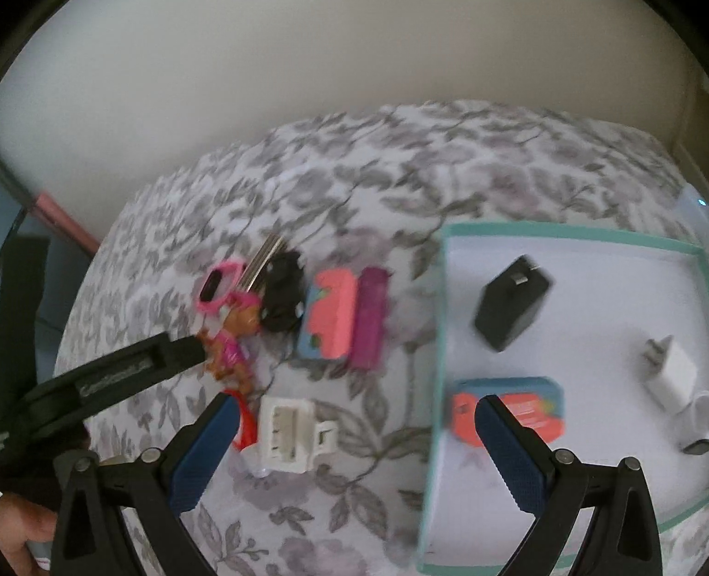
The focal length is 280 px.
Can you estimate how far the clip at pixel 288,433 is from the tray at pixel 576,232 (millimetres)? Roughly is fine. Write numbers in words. Two hundred fifty-eight millimetres.
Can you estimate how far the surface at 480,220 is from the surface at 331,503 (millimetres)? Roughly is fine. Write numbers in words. Two hundred fifty-three millimetres.
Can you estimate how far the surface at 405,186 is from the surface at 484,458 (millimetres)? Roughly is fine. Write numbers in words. Two hundred forty-five millimetres.
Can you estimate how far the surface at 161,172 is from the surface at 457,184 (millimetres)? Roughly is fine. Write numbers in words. Seven hundred fifty-eight millimetres.
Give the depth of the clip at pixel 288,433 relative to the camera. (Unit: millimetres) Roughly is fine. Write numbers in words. One hundred sixty-six millimetres.
